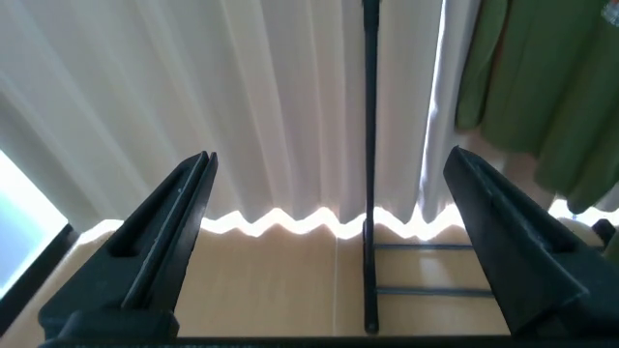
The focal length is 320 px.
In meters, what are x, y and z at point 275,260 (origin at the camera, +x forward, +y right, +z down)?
(1.094, -0.114, 0.294)

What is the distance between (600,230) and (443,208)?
1.511ft

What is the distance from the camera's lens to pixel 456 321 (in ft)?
2.818

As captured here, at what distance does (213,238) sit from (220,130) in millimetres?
478

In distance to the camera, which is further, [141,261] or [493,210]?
[493,210]

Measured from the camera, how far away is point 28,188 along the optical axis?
1.123m

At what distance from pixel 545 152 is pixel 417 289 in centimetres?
50.3

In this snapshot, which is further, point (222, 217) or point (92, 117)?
point (222, 217)

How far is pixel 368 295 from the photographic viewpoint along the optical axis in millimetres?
917

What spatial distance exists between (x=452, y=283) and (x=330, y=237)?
0.409 meters

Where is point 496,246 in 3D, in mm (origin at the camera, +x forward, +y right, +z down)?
(119, 71, 27)

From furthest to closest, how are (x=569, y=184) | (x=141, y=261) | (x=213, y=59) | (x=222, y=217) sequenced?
(x=222, y=217) → (x=213, y=59) → (x=569, y=184) → (x=141, y=261)

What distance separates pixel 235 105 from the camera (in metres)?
0.888

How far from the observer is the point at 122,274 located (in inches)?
3.70

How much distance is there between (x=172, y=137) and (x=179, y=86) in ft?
0.612

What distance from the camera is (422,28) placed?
679mm

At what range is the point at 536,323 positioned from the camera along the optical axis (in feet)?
0.333

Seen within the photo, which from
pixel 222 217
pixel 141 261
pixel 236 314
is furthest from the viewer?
pixel 222 217

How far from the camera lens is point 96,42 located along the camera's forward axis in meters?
0.773

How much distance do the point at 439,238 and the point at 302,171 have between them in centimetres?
50.0

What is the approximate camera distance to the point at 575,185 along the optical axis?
2.060ft

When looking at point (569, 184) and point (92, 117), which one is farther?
point (92, 117)

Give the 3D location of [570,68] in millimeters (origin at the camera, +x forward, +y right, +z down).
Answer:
(563, 468, -192)
